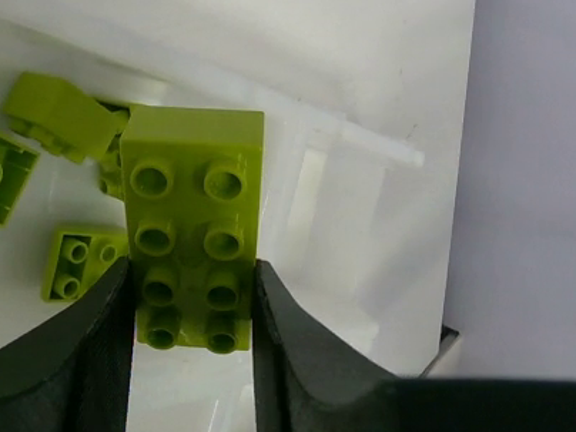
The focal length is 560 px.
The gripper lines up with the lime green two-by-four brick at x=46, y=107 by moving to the left.
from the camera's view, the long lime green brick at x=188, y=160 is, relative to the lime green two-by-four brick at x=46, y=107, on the right.
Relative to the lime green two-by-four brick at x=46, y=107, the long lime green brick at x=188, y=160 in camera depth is closer.
